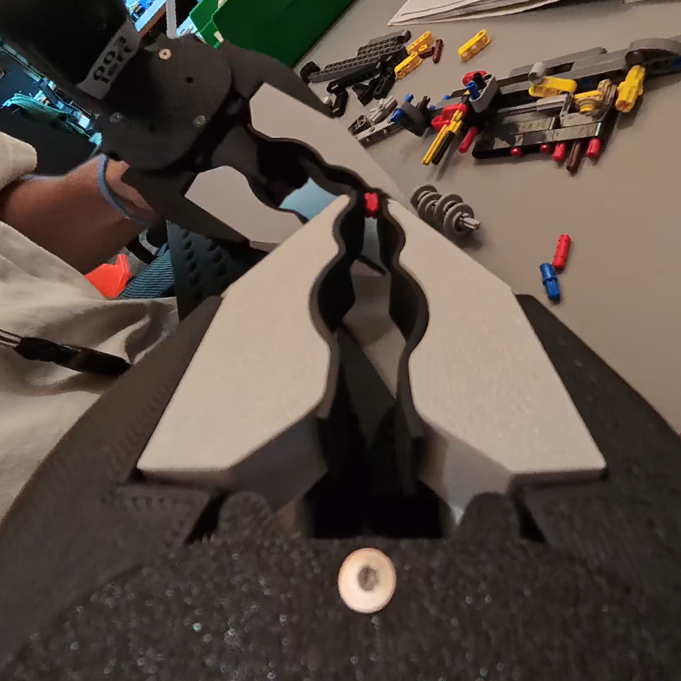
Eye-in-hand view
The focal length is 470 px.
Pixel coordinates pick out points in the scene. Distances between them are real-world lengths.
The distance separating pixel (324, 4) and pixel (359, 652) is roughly 62 centimetres.
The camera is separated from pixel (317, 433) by 7 centimetres.
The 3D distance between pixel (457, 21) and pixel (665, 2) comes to 17 centimetres.
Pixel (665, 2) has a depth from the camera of 20 centimetres.
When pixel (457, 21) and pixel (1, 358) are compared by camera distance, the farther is pixel (457, 21).
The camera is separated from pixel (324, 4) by 50 centimetres.
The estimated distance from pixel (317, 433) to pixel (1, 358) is 24 centimetres.
